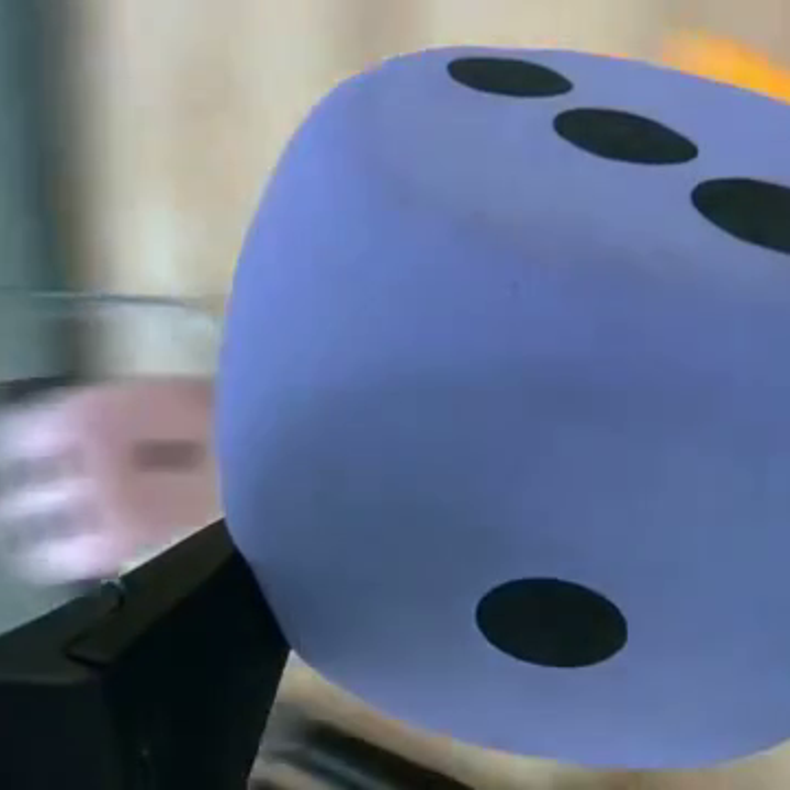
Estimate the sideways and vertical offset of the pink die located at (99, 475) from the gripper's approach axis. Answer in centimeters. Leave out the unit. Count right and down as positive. (-17.6, 7.5)
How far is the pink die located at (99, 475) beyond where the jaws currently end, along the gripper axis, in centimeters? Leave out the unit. 17.3
